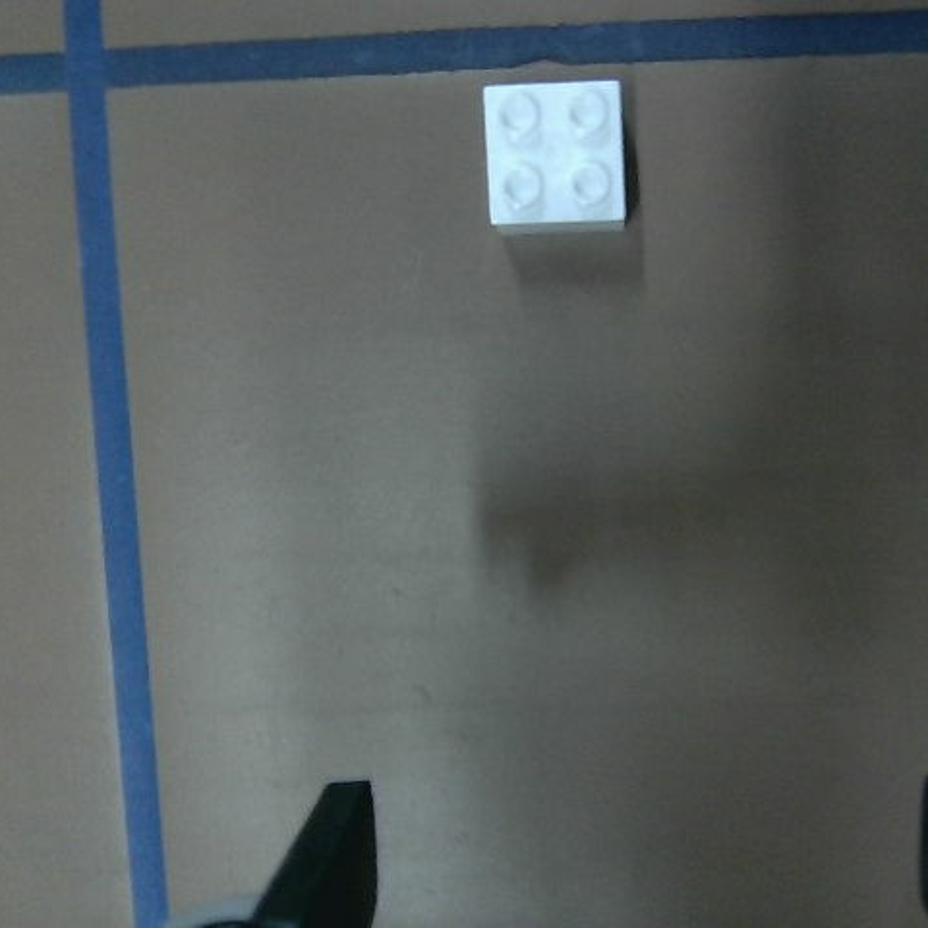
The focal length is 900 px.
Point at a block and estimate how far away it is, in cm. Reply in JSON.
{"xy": [553, 144], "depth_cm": 20.9}
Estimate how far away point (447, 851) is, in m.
0.245
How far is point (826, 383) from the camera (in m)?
0.227
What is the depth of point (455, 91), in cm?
22.5
